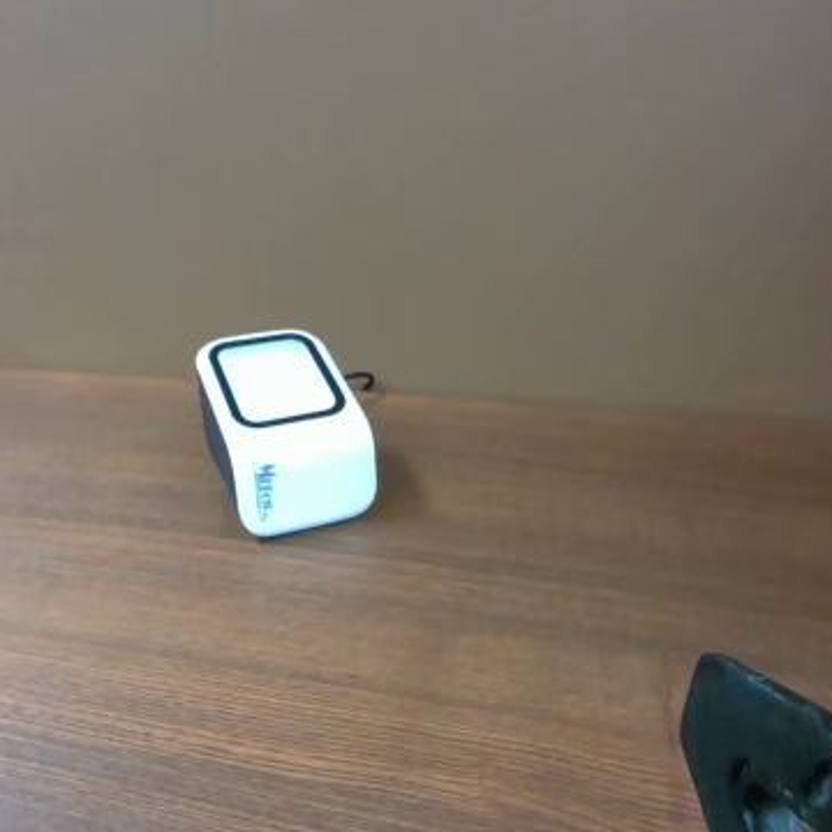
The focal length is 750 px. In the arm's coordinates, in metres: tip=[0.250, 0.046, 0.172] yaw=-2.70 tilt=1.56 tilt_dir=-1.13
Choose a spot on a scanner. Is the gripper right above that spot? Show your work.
Scanner: at (283, 433)
Spot straight below the gripper: below the image
Gap right in the image ≈ -0.028 m
Gap up in the image ≈ 0.323 m
Image right, in the arm's axes = (cos(yaw), sin(yaw)) = (cos(-2.70), sin(-2.70)) = (-0.904, -0.427)
Image up, in the arm's axes = (-sin(yaw), cos(yaw)) = (0.427, -0.904)
Move = gap right * image right + gap up * image up = -0.028 * (-0.904, -0.427) + 0.323 * (0.427, -0.904) = (0.163, -0.280) m
New position = tip + move = (0.250, 0.046) + (0.163, -0.280) = (0.413, -0.234) m
Distance to move = sqrt(0.163^2 + (-0.280)^2) = 0.324 m
Lined up (within 0.02 m)? 0.324 >= 0.02, so no
